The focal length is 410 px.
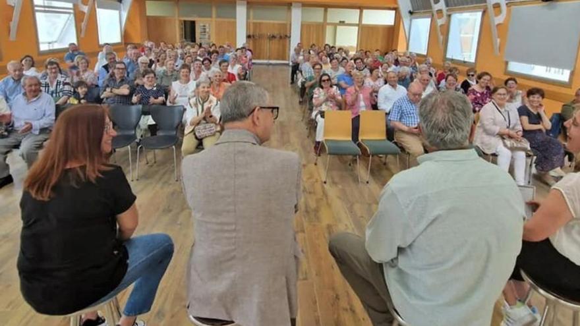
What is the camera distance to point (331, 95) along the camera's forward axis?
18.8 ft

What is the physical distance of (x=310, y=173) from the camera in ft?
16.5

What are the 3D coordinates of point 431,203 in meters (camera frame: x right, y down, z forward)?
(0.48, 0.14, 1.39)

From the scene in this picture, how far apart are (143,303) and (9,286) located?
127cm

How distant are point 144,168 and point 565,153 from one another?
16.6ft

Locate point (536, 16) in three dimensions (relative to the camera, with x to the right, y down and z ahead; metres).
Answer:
(4.74, -2.83, 7.90)

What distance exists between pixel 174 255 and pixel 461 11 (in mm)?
11090

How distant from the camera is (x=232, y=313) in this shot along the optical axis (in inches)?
61.1

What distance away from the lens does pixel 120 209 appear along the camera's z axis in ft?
5.37

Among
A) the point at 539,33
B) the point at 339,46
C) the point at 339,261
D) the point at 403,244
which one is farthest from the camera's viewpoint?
the point at 339,46

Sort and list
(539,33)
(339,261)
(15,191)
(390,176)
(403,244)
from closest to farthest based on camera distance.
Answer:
1. (403,244)
2. (339,261)
3. (15,191)
4. (390,176)
5. (539,33)

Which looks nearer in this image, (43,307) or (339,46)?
(43,307)

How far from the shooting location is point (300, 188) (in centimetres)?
156

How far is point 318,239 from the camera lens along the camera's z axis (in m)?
3.40

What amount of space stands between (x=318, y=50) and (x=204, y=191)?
467 inches

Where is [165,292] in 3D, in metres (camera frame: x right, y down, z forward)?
(-0.80, 0.82, 2.62)

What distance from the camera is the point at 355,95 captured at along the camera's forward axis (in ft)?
17.9

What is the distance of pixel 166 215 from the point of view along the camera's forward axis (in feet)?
12.3

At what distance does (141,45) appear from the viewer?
55.4ft

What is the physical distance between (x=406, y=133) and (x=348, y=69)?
3.09 meters

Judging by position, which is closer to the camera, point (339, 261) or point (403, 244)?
point (403, 244)

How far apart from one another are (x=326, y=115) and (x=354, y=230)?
1797 mm

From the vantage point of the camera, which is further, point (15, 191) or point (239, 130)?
point (15, 191)
